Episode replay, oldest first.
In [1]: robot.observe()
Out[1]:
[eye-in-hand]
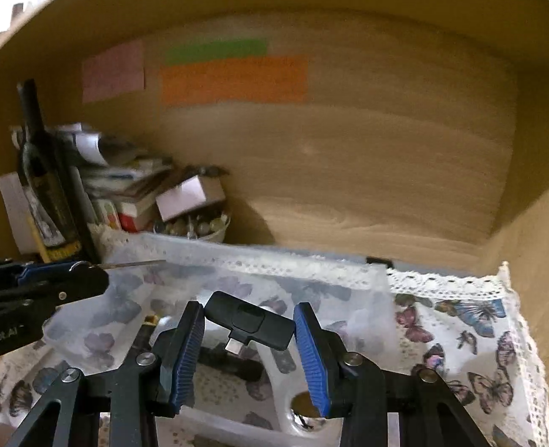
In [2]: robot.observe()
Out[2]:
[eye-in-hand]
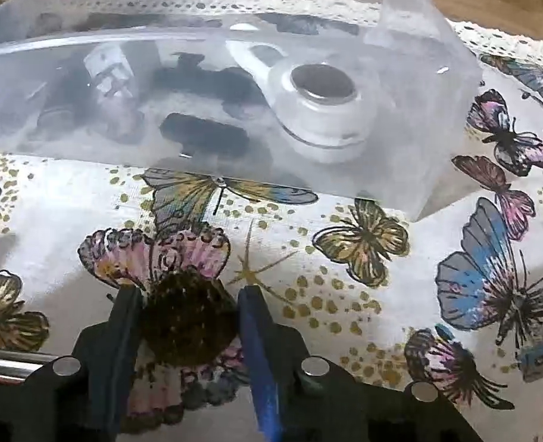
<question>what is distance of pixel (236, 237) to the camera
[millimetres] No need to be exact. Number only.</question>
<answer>145</answer>
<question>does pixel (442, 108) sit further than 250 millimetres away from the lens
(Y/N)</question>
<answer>N</answer>
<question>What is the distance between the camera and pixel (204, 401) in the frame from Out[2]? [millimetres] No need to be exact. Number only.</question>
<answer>105</answer>
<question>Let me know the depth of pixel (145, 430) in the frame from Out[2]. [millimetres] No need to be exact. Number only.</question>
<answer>97</answer>
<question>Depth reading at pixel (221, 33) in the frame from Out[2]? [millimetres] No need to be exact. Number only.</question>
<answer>106</answer>
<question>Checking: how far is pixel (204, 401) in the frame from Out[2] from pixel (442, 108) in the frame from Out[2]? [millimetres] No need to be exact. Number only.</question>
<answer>123</answer>
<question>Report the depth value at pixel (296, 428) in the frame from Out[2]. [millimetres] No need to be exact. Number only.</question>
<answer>67</answer>
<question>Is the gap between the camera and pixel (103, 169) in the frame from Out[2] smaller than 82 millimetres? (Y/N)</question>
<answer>N</answer>
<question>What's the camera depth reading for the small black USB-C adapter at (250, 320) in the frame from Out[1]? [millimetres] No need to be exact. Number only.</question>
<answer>112</answer>
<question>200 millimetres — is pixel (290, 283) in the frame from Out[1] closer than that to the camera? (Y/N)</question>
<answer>N</answer>
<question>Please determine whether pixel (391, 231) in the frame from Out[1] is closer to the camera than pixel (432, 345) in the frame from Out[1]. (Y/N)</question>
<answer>N</answer>
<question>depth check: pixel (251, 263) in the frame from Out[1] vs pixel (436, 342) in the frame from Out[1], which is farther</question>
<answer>pixel (251, 263) in the frame from Out[1]</answer>
